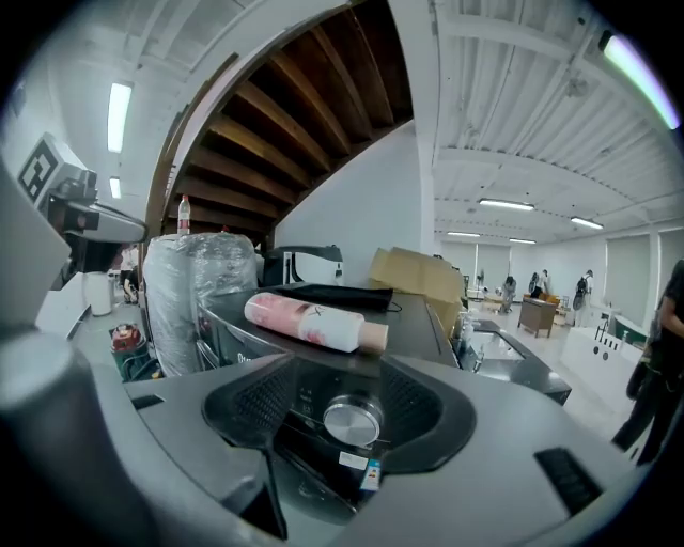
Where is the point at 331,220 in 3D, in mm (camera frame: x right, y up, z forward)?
(-97, 560, 1665)

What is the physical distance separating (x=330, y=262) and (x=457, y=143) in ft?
7.415

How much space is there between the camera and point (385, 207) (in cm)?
148.2

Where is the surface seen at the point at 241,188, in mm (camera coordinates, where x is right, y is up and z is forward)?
(-930, 789, 1260)

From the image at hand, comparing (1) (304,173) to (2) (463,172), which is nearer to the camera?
(1) (304,173)

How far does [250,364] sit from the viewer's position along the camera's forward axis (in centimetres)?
6.8

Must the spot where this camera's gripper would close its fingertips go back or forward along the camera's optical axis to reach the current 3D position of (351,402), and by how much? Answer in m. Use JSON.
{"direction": "forward", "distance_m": 0.031}

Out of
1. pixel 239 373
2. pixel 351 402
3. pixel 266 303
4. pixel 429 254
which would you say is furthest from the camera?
pixel 429 254

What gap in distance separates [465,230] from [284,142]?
4884mm

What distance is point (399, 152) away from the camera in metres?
1.355

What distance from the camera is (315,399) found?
158mm

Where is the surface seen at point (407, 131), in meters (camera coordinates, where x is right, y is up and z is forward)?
(0.696, 1.475, 1.290)

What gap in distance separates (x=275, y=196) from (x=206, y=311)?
151.1 centimetres

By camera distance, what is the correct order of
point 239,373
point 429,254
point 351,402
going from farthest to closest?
1. point 429,254
2. point 351,402
3. point 239,373

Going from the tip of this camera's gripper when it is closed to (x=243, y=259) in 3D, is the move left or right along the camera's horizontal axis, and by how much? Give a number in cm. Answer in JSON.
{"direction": "left", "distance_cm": 52.1}

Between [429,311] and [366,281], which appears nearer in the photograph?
[429,311]

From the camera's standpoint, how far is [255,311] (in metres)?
0.223

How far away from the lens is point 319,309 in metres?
0.209

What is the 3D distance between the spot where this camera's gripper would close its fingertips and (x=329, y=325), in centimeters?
7.7

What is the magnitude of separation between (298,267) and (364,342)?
1.126 meters

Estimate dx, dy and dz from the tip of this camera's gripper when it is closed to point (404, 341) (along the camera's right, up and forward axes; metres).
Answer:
(0.082, -0.027, 0.068)

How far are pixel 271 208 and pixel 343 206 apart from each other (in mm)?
830

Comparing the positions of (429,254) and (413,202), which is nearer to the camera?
(413,202)

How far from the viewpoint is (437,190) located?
288.5cm

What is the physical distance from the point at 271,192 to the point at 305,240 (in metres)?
0.628

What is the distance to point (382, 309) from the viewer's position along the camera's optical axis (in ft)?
1.264

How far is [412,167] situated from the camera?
53.15 inches
